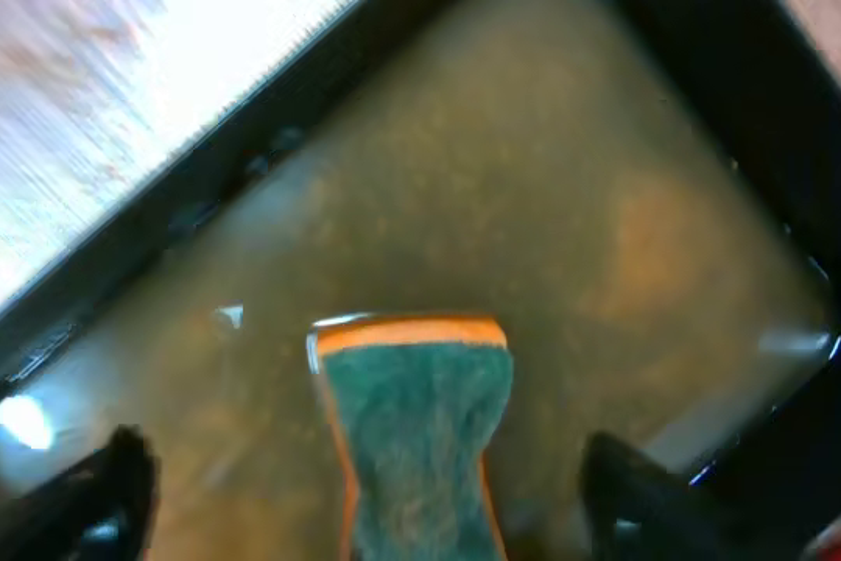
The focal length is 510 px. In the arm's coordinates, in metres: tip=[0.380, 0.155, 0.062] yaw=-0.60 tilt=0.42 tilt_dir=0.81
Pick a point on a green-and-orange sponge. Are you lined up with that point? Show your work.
Green-and-orange sponge: at (413, 421)
Where the gripper would land: (353, 406)
Offset right in the picture: about 0.014 m
Offset up in the picture: about -0.003 m
Picture right, in the arm's axes = (cos(yaw), sin(yaw)) = (cos(-0.60), sin(-0.60)) = (0.825, -0.565)
Picture up, in the arm's axes = (-sin(yaw), cos(yaw)) = (0.565, 0.825)
Move = offset right * picture right + offset up * picture up = 0.014 * (0.825, -0.565) + (-0.003) * (0.565, 0.825) = (0.010, -0.010) m
Goal = tip + move = (0.380, 0.155) + (0.010, -0.010) = (0.390, 0.145) m
Length of the move = sqrt(0.010^2 + (-0.010)^2) = 0.014 m
Lined up (within 0.02 m)? 0.014 < 0.02, so yes
